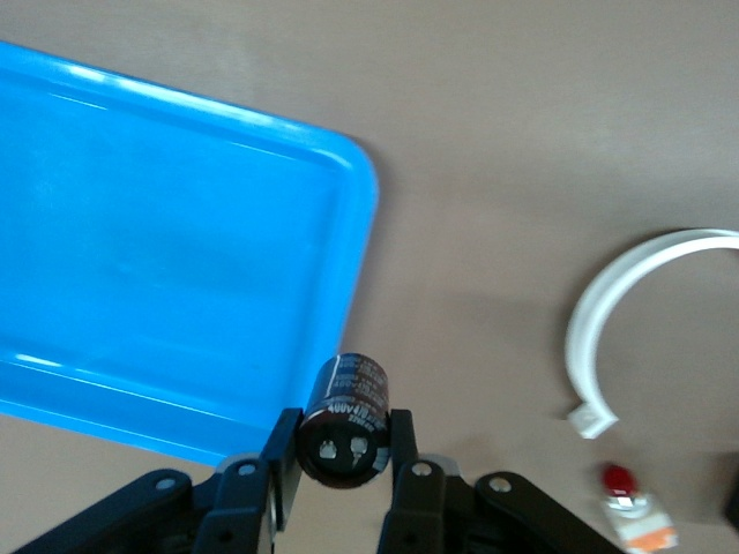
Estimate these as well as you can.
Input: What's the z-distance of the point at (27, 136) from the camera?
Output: The camera is 11.8in from the point at (27, 136).
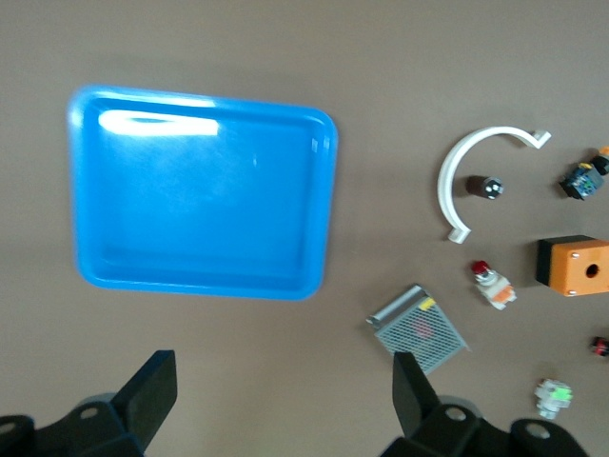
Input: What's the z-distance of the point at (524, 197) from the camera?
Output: The camera is 21.9in from the point at (524, 197).
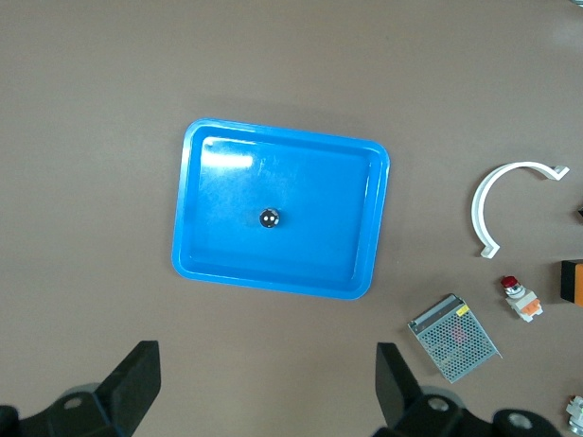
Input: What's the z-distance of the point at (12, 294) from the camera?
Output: The camera is 24.8in from the point at (12, 294).
